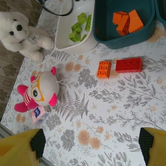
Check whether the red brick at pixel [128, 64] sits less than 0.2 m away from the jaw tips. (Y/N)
N.
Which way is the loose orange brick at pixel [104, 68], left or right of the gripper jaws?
Right.
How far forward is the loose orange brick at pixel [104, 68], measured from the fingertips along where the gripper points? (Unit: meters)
0.298 m.
